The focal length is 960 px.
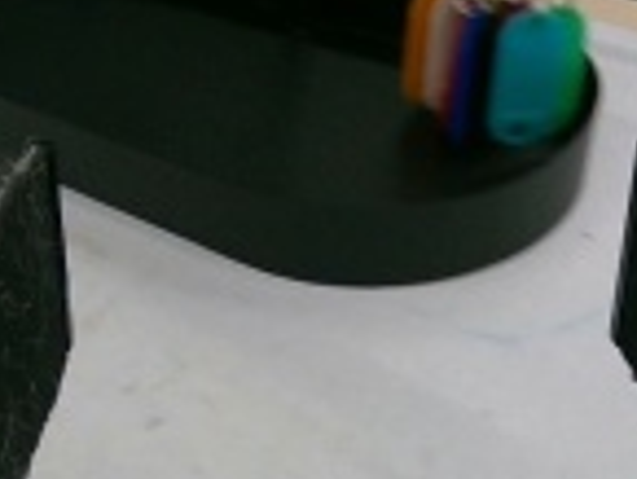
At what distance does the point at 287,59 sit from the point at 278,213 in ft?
0.457

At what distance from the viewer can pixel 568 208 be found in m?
0.310

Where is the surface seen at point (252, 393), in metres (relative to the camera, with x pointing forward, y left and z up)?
(0.253, 0.018, -0.041)

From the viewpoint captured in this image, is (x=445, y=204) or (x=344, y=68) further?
(x=344, y=68)

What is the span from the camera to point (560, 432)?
0.242 m

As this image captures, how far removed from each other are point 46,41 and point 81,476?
24.4cm

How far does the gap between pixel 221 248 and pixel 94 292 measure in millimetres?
41

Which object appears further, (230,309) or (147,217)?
(147,217)

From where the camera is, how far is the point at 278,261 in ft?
0.943

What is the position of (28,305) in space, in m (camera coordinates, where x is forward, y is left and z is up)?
(0.096, 0.030, -0.007)

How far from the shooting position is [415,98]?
13.46 inches

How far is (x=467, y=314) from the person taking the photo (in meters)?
0.277

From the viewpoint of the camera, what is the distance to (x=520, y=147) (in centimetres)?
34.1

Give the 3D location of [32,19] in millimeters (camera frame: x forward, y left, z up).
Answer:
(438, 132, 102)

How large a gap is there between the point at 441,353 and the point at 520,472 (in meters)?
0.043

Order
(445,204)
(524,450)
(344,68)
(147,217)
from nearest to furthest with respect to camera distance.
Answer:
(524,450) < (445,204) < (147,217) < (344,68)

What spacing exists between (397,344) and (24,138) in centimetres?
15.2

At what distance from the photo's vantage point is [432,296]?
28.3cm

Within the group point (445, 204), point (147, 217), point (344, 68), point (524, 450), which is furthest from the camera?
point (344, 68)

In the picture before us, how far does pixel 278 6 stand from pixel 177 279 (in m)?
0.181

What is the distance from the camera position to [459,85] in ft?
1.050

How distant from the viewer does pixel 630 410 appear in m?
0.248

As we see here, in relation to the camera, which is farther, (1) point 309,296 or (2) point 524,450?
(1) point 309,296
